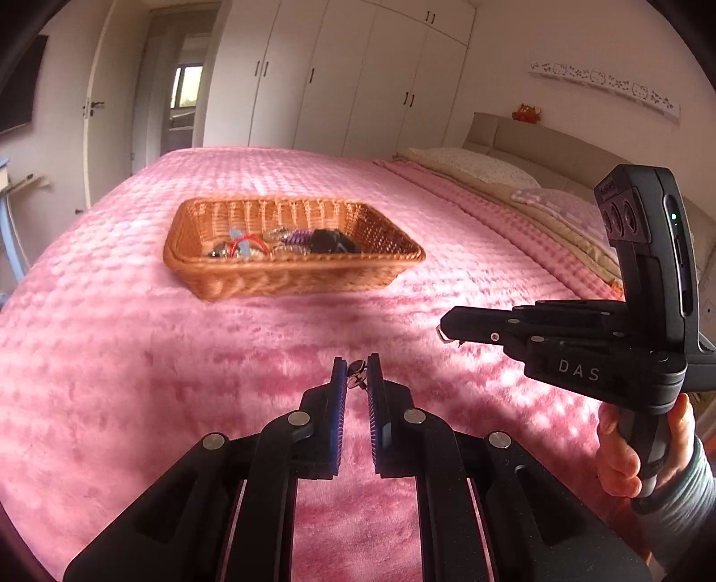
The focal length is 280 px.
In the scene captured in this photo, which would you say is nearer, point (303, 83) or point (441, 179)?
point (441, 179)

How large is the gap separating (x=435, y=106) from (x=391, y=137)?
55.5 cm

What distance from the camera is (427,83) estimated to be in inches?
72.62

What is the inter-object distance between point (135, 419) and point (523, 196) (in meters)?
1.206

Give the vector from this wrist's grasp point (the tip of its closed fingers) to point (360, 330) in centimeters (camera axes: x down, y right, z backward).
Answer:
(-0.1, 0.3, -14.3)

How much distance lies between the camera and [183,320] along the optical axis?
220 mm

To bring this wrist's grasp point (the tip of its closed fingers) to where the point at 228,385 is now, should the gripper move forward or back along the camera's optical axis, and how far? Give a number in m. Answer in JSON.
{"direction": "forward", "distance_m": 0.052}

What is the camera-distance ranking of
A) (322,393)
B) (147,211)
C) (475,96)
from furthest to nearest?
1. (475,96)
2. (147,211)
3. (322,393)

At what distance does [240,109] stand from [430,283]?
78.97 inches

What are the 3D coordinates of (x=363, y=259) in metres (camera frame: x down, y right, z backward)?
(-0.036, 0.006, -0.275)

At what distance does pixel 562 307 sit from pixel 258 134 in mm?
2173

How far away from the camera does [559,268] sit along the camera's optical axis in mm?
638

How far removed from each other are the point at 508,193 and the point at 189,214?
111.0 cm

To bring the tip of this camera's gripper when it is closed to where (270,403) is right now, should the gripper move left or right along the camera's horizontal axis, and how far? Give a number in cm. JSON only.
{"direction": "left", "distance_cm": 6.3}

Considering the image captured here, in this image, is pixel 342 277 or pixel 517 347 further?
pixel 342 277

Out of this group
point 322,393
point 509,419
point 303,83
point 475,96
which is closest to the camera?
point 322,393

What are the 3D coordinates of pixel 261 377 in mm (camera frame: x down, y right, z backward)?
(63, -75, -199)

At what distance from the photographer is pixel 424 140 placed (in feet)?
7.251

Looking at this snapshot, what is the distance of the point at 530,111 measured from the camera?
1300mm

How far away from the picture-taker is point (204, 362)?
0.192 meters

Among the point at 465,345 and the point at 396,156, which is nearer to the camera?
the point at 465,345

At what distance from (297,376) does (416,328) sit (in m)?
0.144

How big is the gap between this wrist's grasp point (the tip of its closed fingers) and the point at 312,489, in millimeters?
88

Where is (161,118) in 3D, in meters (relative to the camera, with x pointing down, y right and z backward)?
(-2.330, -2.587, -2.346)

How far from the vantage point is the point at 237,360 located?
0.205m

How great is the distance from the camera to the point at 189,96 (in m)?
2.824

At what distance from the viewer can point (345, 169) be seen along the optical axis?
101.2 centimetres
